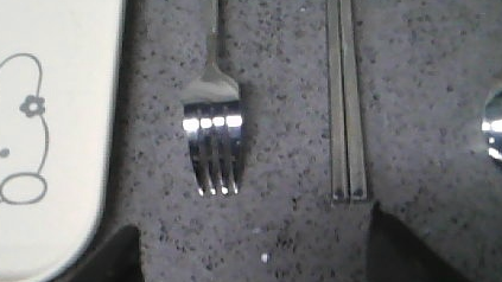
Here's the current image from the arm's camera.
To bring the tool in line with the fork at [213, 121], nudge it left.
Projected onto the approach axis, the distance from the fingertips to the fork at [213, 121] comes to 121 millimetres.
